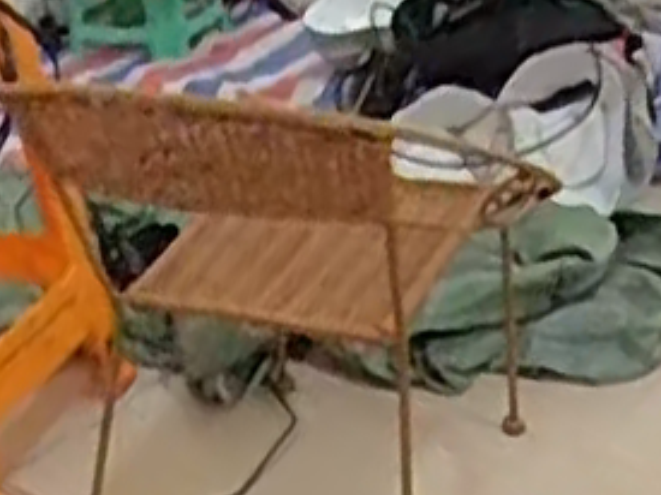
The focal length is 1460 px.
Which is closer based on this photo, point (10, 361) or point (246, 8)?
point (10, 361)

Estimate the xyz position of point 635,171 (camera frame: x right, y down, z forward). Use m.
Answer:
(0.392, -0.097, 1.866)

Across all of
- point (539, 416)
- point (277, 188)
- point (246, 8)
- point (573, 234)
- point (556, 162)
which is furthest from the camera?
point (246, 8)

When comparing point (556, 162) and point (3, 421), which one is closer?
point (3, 421)

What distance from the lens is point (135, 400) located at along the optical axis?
5.403 ft

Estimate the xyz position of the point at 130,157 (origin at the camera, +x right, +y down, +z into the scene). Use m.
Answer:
(-0.144, -0.065, 1.059)

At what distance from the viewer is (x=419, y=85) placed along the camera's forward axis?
80.45 inches

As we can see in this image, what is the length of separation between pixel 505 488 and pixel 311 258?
30.7 cm

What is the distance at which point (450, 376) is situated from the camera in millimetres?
1585

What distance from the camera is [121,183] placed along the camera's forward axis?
1.090m

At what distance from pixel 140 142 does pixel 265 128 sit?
9.9 cm

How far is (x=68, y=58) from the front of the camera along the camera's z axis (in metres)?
2.603

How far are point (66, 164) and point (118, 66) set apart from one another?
143.0 centimetres

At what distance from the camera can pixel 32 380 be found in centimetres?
153.6

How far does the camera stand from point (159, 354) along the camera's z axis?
1.703 meters

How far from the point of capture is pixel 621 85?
1.805 meters

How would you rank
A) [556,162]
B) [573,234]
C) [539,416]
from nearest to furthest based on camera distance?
1. [539,416]
2. [573,234]
3. [556,162]

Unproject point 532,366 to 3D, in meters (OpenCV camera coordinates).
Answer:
(0.220, 0.129, 1.596)

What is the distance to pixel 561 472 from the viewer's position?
4.637ft

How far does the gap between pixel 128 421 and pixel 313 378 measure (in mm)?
213

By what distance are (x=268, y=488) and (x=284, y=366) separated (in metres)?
0.195

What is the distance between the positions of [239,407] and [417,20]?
2.180ft
